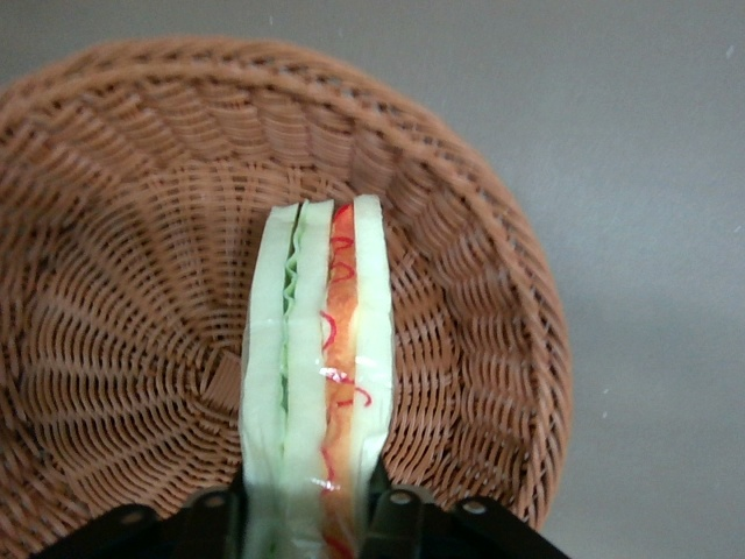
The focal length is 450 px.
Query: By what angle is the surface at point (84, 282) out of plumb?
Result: ~81°
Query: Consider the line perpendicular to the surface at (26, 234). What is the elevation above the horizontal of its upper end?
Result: ~39°
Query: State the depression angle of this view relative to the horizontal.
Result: ~82°
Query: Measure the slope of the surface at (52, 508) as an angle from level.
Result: ~32°
